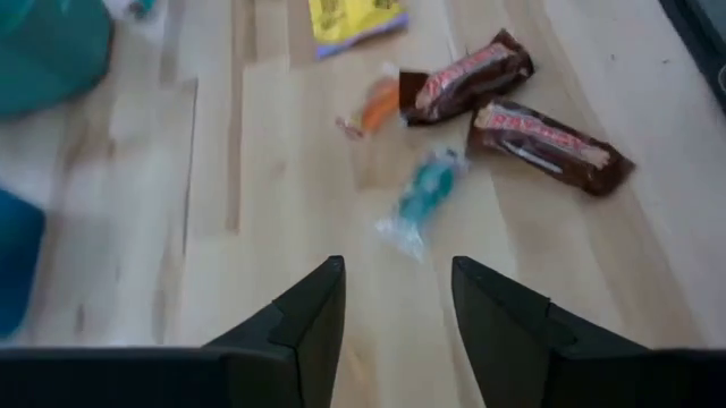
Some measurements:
[request] How much distance separates the camera from point column 118, row 229?
(A) 28.6 cm
(B) 14.5 cm
[reply] (A) 28.6 cm
[request] What's the distance from my viewpoint to point column 1, row 126?
(A) 36.3 cm
(B) 18.1 cm
[reply] (A) 36.3 cm
[request] Tell me how far into the scene point column 83, row 35 sits, measured from the camera.
(A) 33.1 cm
(B) 66.5 cm
(C) 133.7 cm
(D) 268.8 cm
[reply] (A) 33.1 cm
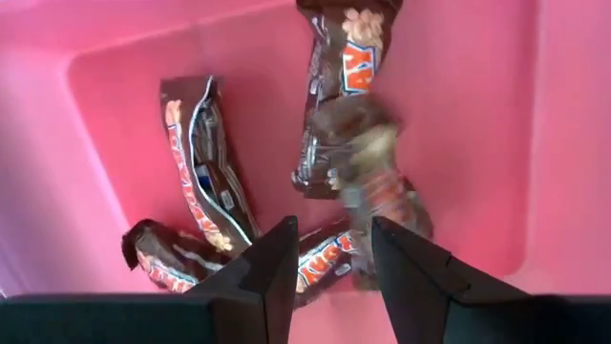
[request] How much distance separates the camera from point column 134, row 206?
(A) 11.9 cm
(B) 19.1 cm
[reply] (B) 19.1 cm
[request] What's the distance from my viewpoint to point column 193, row 254?
(A) 29.7 cm
(B) 17.3 cm
(C) 10.1 cm
[reply] (B) 17.3 cm
[request] Tell me how far into the scene point column 292, row 69 sits, measured from the camera.
(A) 71.3 cm
(B) 15.1 cm
(C) 42.5 cm
(D) 25.3 cm
[reply] (B) 15.1 cm
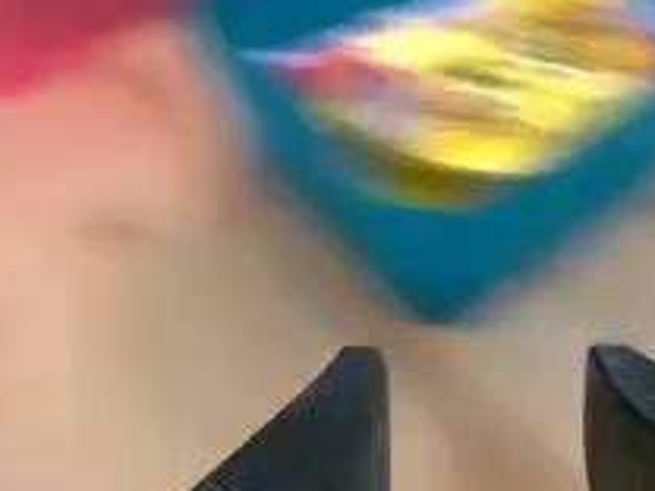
[request] How much distance separates the camera from point column 366, row 177?
(A) 10.4 cm
(B) 16.6 cm
(C) 26.4 cm
[reply] (C) 26.4 cm
[request] What's the distance from my viewpoint to point column 621, row 64?
(A) 33.1 cm
(B) 51.0 cm
(C) 78.4 cm
[reply] (A) 33.1 cm
[request] Tell me how far into the scene point column 584, row 306 sits, measured from the camera.
(A) 90.6 cm
(B) 52.6 cm
(C) 17.8 cm
(D) 30.6 cm
[reply] (D) 30.6 cm
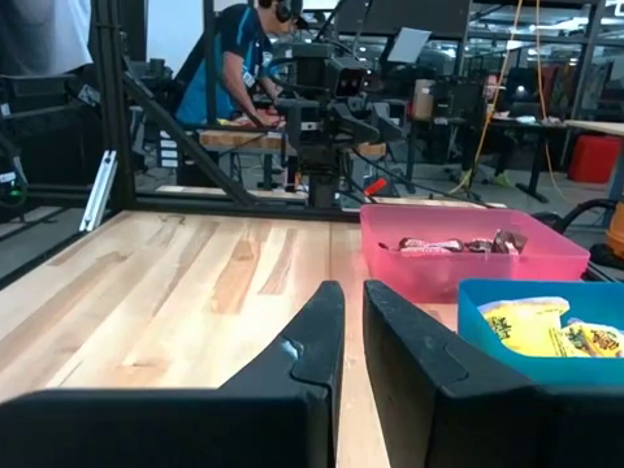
[request] How much distance separates the camera from point column 115, row 159?
(A) 155.9 cm
(B) 75.7 cm
[reply] (B) 75.7 cm
[request] What's the distance from my viewpoint to point column 56, row 265?
(A) 189.4 cm
(B) 124.7 cm
(C) 82.1 cm
(D) 54.1 cm
[reply] (D) 54.1 cm
[request] Tell me how far into the scene point column 390, row 134 sits, measured from the camera.
(A) 18.8 cm
(B) 32.6 cm
(C) 56.6 cm
(D) 10.8 cm
[reply] (C) 56.6 cm
